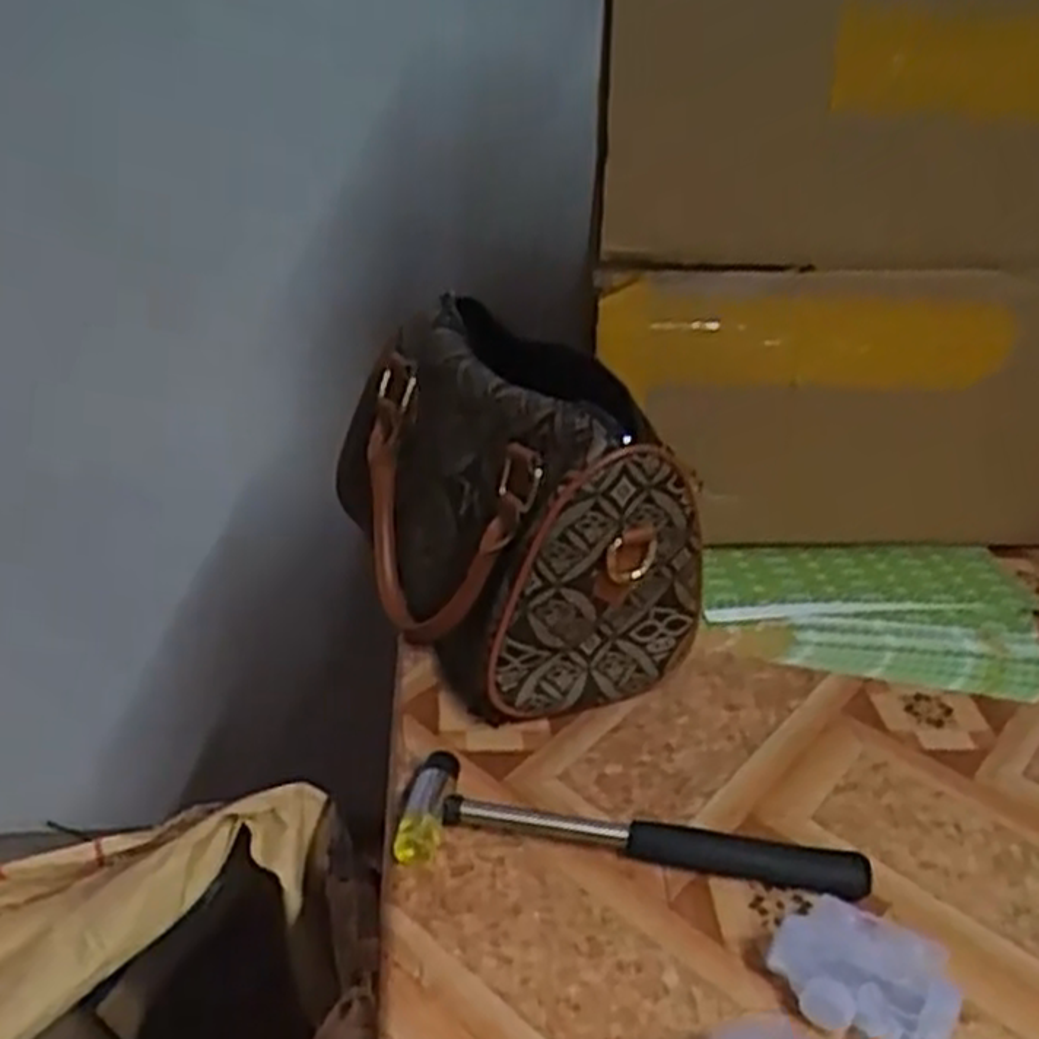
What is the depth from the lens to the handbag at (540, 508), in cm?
63.8
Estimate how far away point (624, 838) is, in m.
0.50
